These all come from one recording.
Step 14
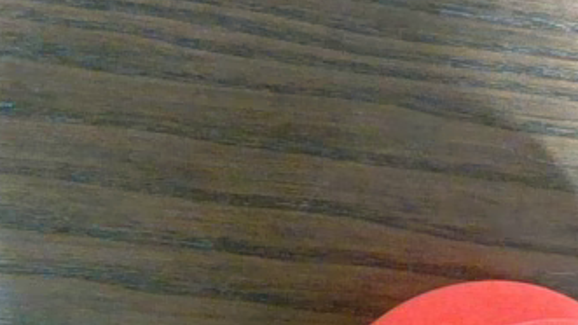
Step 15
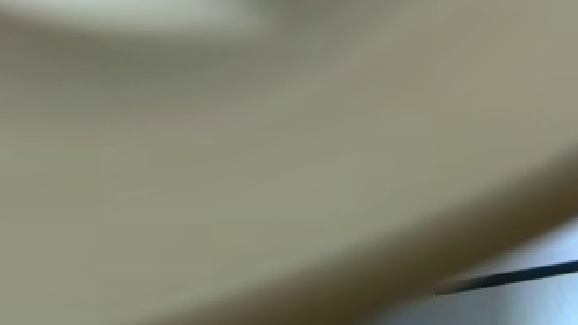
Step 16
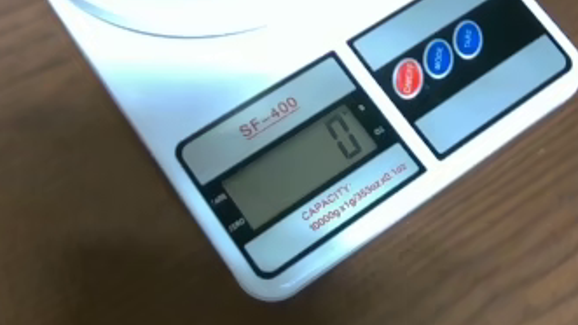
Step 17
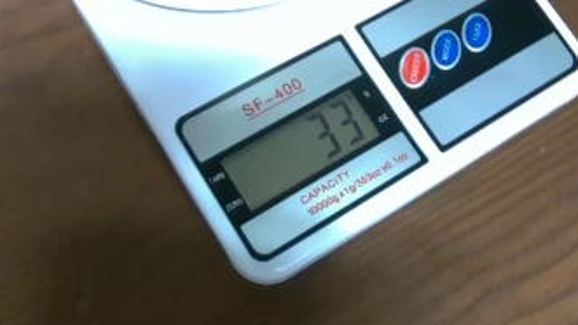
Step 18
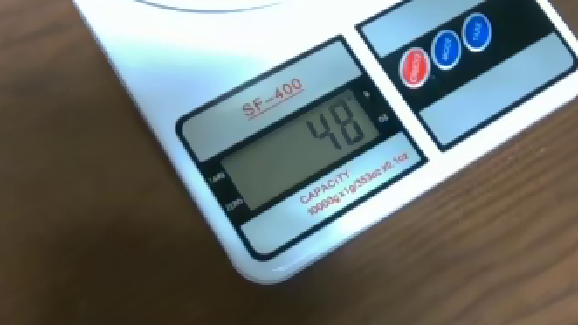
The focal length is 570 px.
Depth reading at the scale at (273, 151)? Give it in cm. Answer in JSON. {"result_cm": 19}
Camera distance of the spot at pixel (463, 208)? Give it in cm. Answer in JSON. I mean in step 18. {"result_cm": 20}
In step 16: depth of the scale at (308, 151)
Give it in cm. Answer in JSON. {"result_cm": 19}
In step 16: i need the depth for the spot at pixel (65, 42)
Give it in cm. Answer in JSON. {"result_cm": 24}
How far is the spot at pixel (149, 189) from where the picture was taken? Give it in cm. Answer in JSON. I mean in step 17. {"result_cm": 20}
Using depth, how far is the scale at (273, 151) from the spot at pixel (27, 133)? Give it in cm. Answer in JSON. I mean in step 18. {"result_cm": 9}
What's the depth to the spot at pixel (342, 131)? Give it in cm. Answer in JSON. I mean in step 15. {"result_cm": 10}
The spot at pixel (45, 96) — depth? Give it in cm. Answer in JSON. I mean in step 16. {"result_cm": 23}
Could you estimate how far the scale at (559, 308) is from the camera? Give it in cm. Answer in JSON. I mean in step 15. {"result_cm": 9}
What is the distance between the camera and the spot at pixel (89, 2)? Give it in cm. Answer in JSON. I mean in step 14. {"result_cm": 10}
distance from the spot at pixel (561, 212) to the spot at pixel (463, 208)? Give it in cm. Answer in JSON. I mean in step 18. {"result_cm": 4}
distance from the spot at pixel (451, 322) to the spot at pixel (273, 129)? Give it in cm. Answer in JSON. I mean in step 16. {"result_cm": 9}
